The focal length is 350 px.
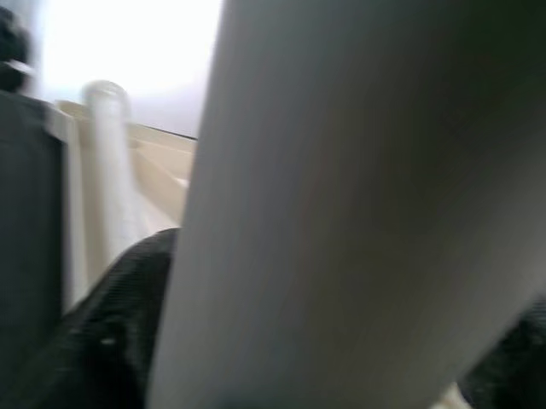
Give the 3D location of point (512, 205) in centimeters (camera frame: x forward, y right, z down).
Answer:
(4.5, 3.1, 0.1)

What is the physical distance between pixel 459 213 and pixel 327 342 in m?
0.028

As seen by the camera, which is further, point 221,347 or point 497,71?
point 221,347

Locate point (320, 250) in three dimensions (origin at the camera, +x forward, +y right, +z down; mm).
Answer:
(48, 7, 7)

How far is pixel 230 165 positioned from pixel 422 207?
0.027 meters

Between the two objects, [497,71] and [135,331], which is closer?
[497,71]

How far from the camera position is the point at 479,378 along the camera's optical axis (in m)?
0.064

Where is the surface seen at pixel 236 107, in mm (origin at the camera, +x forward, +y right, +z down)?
(48, -5, -13)

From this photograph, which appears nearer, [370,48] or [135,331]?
[370,48]

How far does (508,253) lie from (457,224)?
0.035 feet

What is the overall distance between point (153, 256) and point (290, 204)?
34 mm

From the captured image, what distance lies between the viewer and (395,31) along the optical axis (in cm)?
3.8

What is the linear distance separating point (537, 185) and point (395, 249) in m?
0.019

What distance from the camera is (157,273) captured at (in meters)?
0.065

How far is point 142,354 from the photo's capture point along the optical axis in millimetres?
62

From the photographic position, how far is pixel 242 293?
5.5 cm

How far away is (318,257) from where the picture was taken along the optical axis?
0.049 meters

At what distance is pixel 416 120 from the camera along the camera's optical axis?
4.1 centimetres

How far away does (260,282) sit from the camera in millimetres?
53

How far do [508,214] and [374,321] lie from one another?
0.024 m

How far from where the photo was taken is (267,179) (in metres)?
0.048
